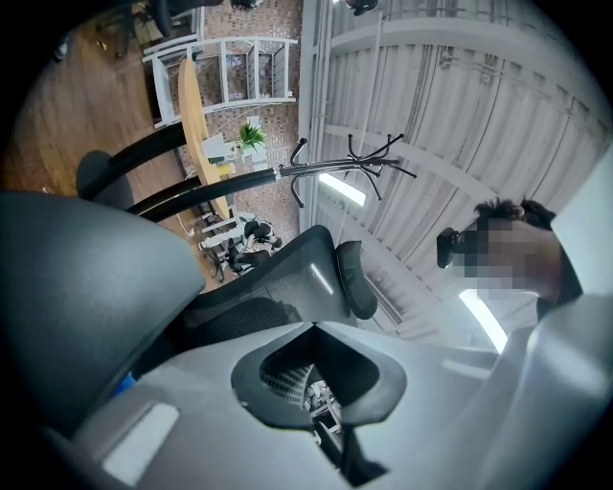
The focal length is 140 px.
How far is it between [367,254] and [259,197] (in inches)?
98.30

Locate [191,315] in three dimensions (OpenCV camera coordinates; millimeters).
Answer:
(-258, 148, 246)

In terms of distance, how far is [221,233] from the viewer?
2.098 m

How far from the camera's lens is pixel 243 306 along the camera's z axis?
0.999 feet

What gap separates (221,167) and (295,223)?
114.23 inches

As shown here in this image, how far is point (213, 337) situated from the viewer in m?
0.258

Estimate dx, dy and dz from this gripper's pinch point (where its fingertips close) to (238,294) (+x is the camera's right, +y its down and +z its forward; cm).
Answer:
(-17.1, 5.4, 19.2)

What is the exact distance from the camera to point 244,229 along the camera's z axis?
7.599 feet

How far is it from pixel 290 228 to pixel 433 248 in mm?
3127

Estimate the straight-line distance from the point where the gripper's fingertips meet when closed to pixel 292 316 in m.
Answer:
0.310

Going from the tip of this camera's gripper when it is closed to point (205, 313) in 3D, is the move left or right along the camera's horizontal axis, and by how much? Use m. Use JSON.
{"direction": "left", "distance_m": 0.234}

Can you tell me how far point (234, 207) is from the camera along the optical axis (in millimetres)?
2556

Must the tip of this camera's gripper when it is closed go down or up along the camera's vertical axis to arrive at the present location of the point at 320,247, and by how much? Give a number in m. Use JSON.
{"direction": "up", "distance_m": 0.053}

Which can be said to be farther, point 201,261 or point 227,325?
point 201,261

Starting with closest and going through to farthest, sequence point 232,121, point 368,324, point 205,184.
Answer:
point 205,184, point 232,121, point 368,324

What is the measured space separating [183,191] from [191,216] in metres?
1.423

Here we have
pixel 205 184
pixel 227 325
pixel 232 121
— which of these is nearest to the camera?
pixel 227 325

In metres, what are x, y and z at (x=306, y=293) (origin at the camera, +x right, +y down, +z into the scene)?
(-0.011, 0.136, 0.416)

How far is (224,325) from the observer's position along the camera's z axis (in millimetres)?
273

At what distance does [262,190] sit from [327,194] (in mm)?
1369

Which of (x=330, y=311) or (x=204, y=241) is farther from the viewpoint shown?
(x=204, y=241)

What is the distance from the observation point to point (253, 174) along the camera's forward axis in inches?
16.20

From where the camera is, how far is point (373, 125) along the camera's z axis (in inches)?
64.76

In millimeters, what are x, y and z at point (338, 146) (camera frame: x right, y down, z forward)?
(508, -1775, 2226)

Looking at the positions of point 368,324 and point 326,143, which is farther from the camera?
point 368,324

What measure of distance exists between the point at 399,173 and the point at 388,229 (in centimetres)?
89.6

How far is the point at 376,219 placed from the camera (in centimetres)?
234.8
